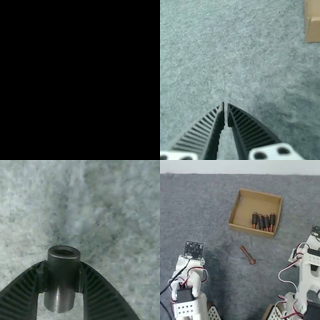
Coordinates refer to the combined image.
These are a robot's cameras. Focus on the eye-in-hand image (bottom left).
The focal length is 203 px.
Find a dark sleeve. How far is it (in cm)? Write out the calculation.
Pixel: (63, 263)
Opposite edges: (60, 312), (66, 246)
Apparent span = √((66 - 60)² + (312 - 246)²) = 66 px
Physical span ≈ 3.8 cm
Distance from the camera = focal length × physical span / apparent span = 203 × 3.8 / 66 = 11.7 cm
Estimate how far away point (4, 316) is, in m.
0.084
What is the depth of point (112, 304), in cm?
9.1
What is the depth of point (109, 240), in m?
0.132
